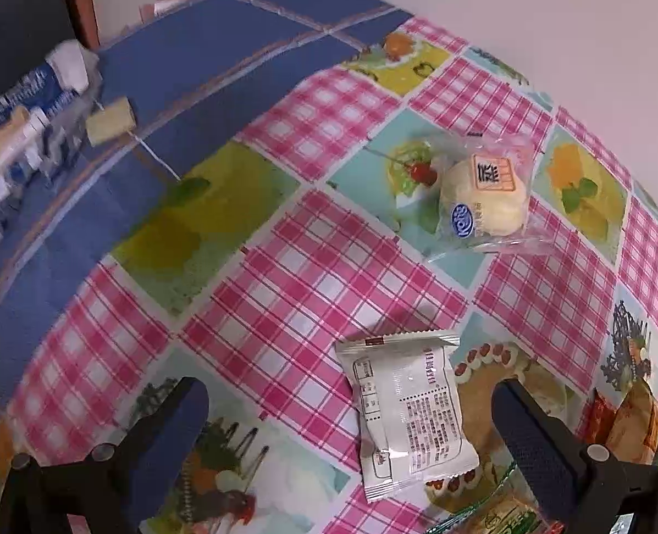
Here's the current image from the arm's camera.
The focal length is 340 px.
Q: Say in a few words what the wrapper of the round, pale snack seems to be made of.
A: Clear thin plastic
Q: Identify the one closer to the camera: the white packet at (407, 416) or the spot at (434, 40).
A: The white packet at (407, 416).
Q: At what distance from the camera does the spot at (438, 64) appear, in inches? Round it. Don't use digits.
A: Eleven inches.
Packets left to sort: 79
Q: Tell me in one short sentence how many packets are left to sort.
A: There are 79 packets left to sort.
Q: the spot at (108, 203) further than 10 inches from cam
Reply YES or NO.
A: NO.
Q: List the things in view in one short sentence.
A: There are several snack packets on a pink checked and food-print tablecloth, a blue cloth, some items at the left edge and two dark gripper fingers.
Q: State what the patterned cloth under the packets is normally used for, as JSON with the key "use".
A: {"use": "covering and protecting a table"}
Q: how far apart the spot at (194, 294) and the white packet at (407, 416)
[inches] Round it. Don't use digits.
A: Five inches.
